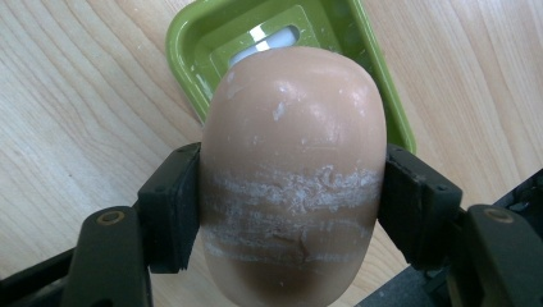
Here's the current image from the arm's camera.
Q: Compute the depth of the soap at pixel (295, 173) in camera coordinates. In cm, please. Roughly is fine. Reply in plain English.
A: From the lens, the soap at pixel (295, 173) is about 7 cm away.
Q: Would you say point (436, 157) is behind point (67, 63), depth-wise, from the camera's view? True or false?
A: true
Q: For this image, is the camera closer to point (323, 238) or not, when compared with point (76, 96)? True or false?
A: true
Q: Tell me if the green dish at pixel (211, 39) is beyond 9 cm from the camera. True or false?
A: true
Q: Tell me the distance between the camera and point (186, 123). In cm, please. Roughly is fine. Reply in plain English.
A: The image puts point (186, 123) at a depth of 16 cm.
